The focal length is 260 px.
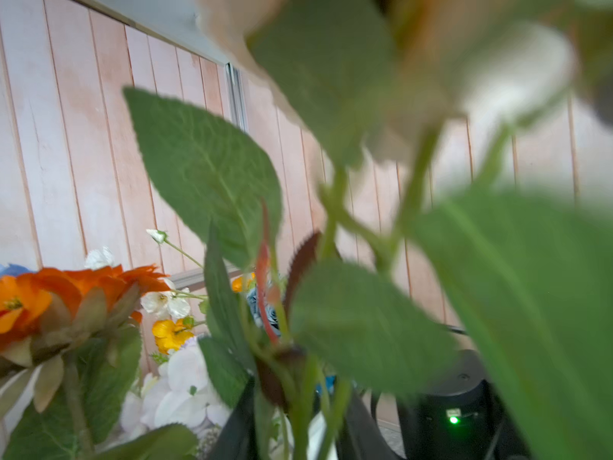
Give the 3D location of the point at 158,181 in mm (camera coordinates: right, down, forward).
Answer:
(-54, -16, 92)

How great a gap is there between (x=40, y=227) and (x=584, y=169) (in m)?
0.929

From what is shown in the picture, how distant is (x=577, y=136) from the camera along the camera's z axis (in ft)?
1.446

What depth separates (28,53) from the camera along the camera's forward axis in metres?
0.455

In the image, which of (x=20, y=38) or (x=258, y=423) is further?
(x=20, y=38)

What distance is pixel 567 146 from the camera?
17.66 inches

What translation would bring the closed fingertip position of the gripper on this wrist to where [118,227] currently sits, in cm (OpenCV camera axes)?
(-40.2, -5.7, 44.8)

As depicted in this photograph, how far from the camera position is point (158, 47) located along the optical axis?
0.644 meters

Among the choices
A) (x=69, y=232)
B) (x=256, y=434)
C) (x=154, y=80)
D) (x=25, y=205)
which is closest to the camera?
(x=256, y=434)

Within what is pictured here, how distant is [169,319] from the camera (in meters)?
0.399

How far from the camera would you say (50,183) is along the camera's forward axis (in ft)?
1.502

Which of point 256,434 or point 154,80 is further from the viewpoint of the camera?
point 154,80

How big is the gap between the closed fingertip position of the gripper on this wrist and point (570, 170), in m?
0.586

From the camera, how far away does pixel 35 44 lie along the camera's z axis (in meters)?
0.463

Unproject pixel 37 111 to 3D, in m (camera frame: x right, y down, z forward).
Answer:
(-0.490, -0.201, 0.455)

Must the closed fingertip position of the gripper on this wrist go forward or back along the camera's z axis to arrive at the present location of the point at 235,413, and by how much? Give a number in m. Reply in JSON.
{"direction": "back", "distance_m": 0.022}

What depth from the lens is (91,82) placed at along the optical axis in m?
0.527

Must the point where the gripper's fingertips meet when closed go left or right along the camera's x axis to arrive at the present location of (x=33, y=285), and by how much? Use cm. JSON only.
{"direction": "left", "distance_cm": 11.2}

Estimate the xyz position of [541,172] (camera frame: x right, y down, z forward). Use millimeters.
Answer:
(409, -93, 468)

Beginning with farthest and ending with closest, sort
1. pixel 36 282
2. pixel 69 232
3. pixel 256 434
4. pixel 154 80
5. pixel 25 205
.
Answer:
pixel 154 80 > pixel 69 232 > pixel 25 205 > pixel 36 282 > pixel 256 434

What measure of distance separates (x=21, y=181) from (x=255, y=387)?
60.2cm

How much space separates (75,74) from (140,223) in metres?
0.297

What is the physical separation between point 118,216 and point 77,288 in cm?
53.0

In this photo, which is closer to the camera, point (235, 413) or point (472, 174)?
point (235, 413)

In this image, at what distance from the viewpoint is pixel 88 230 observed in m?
0.496

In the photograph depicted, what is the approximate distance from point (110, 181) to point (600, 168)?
889 millimetres

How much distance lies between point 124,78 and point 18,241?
15.09 inches
